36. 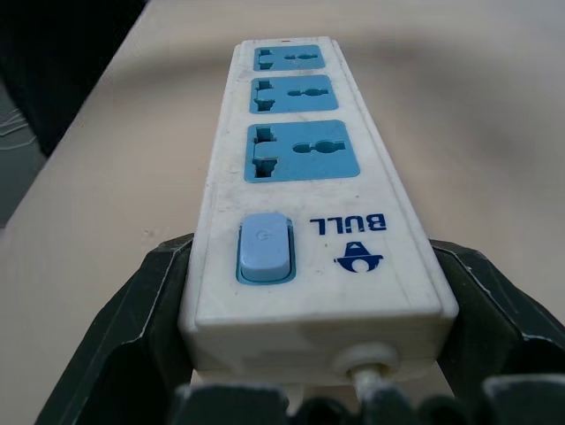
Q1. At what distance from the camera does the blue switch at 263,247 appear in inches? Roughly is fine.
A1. I'd estimate 3 inches.

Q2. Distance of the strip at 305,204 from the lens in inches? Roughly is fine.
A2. 3 inches, roughly.

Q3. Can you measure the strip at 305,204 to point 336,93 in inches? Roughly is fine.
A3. About 3 inches, straight-line.

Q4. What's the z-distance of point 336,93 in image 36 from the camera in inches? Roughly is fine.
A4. About 5 inches.

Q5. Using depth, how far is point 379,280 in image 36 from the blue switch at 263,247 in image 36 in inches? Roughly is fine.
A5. Roughly 1 inch in a straight line.

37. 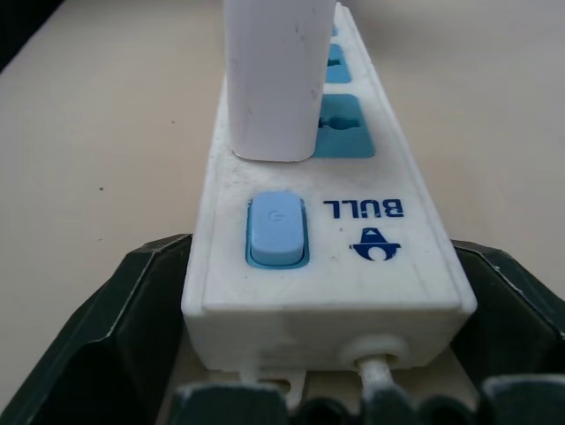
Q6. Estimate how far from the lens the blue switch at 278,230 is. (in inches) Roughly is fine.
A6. Maybe 3 inches.

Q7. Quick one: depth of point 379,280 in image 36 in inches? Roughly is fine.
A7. That's 3 inches.

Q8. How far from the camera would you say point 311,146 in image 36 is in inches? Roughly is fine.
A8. About 4 inches from the camera.

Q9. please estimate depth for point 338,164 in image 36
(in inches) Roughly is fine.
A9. The camera is 4 inches from point 338,164 in image 36.

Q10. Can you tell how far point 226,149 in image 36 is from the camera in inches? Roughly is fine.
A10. Somewhere near 4 inches.

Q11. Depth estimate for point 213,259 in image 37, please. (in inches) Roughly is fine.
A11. It's 3 inches away.

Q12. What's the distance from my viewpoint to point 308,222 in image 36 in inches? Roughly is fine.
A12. About 3 inches from the camera.

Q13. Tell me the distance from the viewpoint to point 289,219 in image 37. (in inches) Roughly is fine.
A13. Around 3 inches.

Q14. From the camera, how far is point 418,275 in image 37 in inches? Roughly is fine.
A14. Its depth is about 3 inches.

